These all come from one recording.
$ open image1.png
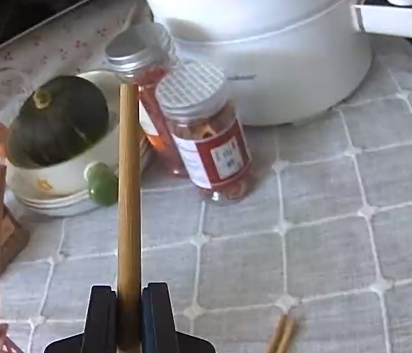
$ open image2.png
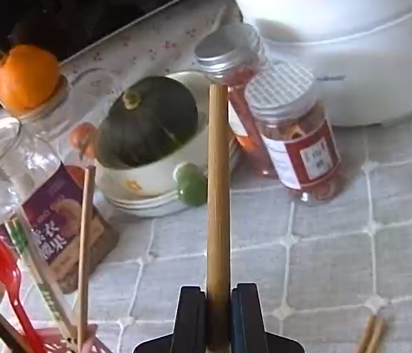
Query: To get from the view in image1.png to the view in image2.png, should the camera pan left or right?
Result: left
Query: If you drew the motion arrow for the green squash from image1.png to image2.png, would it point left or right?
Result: right
